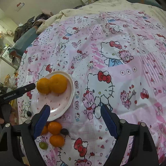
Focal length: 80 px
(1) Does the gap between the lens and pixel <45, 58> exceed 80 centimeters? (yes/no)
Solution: no
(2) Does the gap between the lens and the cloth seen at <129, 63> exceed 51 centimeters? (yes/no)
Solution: no
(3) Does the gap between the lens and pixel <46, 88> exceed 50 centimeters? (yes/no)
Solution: no
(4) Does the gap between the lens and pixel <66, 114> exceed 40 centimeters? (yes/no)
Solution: no
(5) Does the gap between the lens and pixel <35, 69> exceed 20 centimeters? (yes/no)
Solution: yes
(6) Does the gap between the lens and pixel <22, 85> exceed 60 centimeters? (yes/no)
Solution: no
